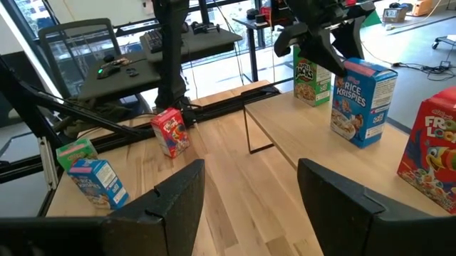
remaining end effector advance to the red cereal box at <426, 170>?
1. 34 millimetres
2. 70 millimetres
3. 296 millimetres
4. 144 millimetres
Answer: 4
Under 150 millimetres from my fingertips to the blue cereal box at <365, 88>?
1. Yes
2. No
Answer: 2
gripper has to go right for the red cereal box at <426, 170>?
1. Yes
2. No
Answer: 1
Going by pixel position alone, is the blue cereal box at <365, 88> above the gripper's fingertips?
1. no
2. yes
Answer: 2
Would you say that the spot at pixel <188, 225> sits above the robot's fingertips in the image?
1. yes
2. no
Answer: 2
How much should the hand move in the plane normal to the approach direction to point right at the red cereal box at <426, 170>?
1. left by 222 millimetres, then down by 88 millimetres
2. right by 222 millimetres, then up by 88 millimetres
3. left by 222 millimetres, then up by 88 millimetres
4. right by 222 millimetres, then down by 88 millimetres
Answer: 4
